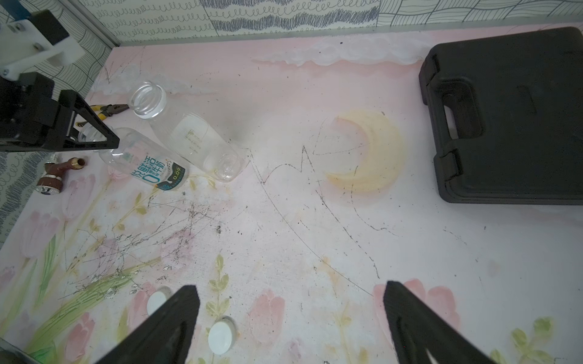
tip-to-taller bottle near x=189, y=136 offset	left by 135 mm; up by 13 mm; forward by 204 mm
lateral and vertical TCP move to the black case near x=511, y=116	right by 288 mm; up by 36 mm
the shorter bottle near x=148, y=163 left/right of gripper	left
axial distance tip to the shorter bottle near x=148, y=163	244 mm
